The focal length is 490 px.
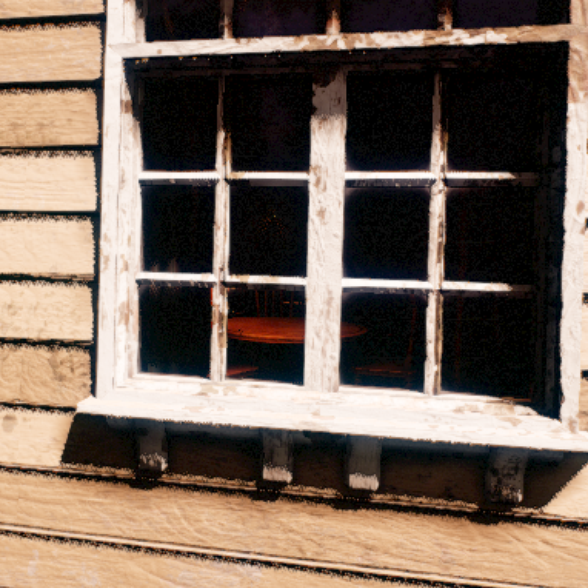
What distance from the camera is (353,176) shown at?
60.7 inches

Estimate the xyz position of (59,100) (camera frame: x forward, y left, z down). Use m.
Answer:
(1.54, 0.78, -0.65)

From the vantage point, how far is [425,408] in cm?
151

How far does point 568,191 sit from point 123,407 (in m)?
1.42

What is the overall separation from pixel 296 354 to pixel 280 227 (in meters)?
9.35

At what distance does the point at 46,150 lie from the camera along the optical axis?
5.09ft

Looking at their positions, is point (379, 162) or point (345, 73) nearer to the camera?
point (345, 73)

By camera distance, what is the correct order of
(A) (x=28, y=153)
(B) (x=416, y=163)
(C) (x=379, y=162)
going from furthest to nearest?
(C) (x=379, y=162), (B) (x=416, y=163), (A) (x=28, y=153)

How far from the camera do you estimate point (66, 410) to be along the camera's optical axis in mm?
1610

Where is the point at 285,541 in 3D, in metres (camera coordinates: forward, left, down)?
(1.57, 0.03, 0.76)

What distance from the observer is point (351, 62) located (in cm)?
149

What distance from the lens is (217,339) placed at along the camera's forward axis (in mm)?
1599

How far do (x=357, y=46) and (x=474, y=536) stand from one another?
148 centimetres

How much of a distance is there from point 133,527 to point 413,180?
4.65ft

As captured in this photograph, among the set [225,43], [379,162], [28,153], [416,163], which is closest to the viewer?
[225,43]

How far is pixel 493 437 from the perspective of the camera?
1.42m

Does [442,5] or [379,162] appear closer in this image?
[442,5]

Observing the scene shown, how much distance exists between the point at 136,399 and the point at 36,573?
2.34 feet

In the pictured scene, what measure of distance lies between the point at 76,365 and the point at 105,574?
0.69 metres

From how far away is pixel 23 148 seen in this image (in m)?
1.55

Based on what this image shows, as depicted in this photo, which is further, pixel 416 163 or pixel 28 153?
pixel 416 163

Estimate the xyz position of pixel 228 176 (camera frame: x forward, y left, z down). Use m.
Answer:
(1.57, 0.22, -0.39)

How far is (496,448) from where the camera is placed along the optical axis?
1.44m
